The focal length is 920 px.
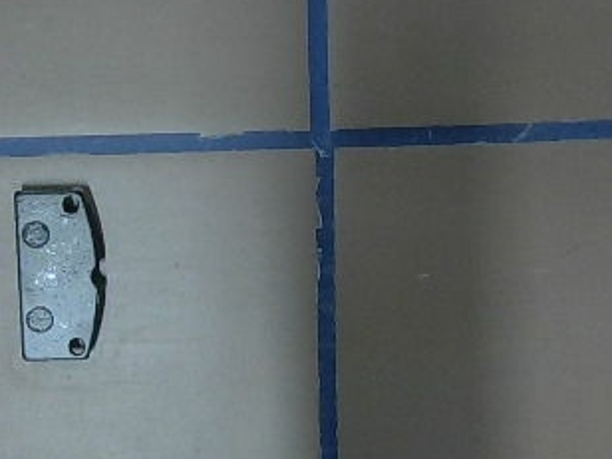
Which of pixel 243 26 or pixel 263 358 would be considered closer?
pixel 243 26

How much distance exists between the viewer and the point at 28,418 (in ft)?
1.613

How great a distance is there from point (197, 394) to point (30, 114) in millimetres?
172

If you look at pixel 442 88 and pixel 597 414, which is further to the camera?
pixel 597 414

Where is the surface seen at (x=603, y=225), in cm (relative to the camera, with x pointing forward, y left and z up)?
(49.4, -15.6, 0.2)

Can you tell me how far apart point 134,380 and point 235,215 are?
0.105 meters

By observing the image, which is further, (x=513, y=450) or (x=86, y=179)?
(x=513, y=450)

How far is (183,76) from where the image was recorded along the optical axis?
0.467 metres

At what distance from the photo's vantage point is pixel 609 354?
50.7 cm

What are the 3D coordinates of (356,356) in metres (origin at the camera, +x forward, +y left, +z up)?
(0.498, -0.027, -0.068)

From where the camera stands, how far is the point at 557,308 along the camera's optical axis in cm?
50.0

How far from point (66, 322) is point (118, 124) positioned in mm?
107

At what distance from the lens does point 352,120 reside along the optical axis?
0.476 meters

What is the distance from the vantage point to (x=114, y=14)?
1.506 ft

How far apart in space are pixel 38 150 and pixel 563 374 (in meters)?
0.303

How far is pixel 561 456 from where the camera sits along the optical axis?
51.5 cm

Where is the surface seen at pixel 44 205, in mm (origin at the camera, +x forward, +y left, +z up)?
(465, 134, 12)

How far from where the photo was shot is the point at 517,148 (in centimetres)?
48.4

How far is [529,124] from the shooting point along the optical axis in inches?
19.00

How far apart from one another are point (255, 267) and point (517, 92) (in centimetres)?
16.3

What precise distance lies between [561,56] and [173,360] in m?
0.256
